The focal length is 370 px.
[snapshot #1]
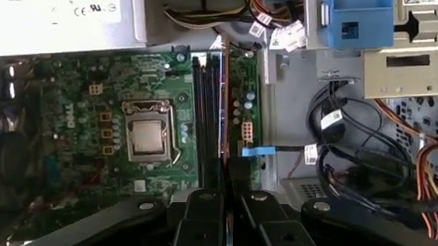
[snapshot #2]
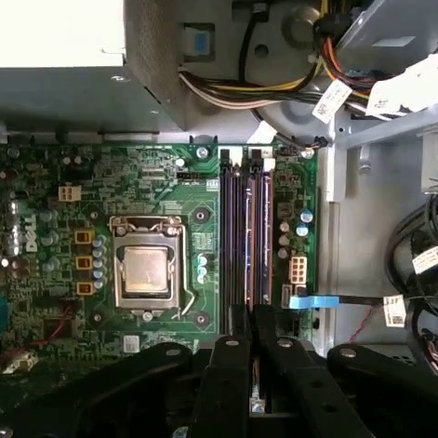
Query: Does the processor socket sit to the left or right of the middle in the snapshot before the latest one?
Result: left
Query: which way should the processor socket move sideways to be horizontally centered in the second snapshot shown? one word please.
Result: right
